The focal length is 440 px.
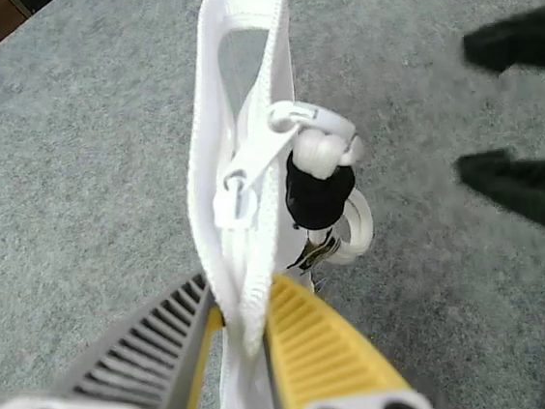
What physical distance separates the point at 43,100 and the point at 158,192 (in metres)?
0.16

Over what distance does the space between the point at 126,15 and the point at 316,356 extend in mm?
433

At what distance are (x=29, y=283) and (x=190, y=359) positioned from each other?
309mm

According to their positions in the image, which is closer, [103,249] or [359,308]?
[359,308]

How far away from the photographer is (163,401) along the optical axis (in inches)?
3.04

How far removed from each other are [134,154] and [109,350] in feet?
1.00

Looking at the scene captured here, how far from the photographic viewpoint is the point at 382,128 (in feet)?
1.13

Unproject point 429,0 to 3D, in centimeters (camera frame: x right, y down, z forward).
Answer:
(13.2, -17.2, 37.8)

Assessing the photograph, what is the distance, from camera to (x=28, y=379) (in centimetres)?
31.9

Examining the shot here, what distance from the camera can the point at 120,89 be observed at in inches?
15.68

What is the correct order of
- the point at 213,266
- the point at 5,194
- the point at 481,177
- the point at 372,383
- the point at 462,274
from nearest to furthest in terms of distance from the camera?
the point at 372,383
the point at 213,266
the point at 481,177
the point at 462,274
the point at 5,194

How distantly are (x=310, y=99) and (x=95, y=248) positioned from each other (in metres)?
0.21

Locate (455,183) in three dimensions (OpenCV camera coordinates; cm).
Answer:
(13.0, -1.5, 32.0)

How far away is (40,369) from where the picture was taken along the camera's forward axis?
0.32m

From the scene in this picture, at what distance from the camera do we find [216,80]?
13.4cm

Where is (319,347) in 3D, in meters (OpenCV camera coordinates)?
(0.009, 0.029, 0.089)

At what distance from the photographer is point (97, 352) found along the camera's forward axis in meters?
0.09

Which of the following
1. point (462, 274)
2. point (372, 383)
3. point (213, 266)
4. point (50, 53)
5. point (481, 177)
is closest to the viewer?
point (372, 383)

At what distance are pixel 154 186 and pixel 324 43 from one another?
0.19 m

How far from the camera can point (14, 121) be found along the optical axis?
40.5 cm

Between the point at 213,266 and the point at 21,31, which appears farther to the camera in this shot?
the point at 21,31

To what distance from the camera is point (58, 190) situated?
14.60 inches

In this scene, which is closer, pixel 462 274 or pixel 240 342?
pixel 240 342
